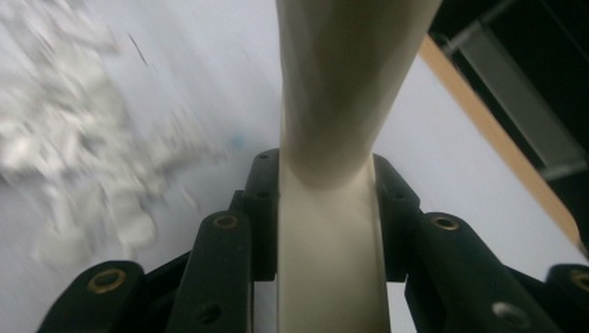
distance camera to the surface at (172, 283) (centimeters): 6.8
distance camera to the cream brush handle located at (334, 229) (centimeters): 8.1
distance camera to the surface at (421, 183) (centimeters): 27.0
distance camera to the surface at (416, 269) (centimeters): 7.3
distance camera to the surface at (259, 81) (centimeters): 23.1
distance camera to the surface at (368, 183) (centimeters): 9.0
